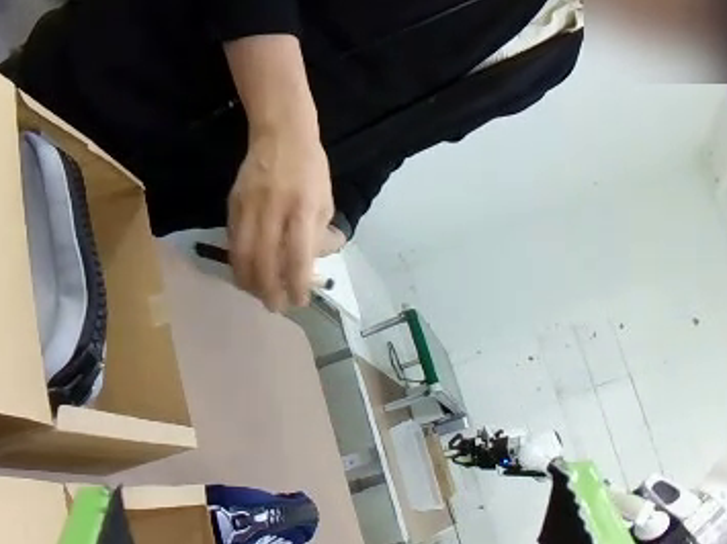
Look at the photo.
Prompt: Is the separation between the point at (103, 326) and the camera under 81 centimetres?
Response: Yes

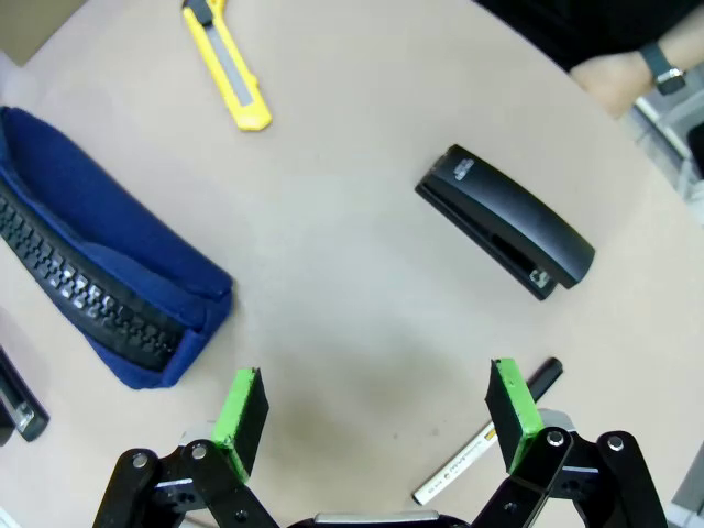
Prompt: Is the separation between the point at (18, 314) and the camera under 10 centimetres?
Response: No

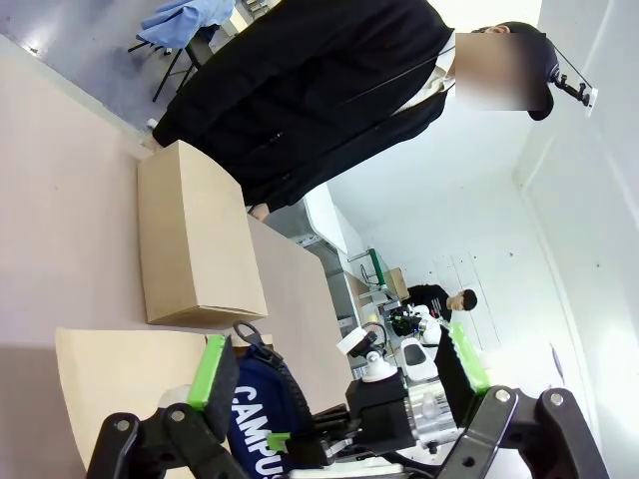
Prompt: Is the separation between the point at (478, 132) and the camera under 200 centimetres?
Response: No

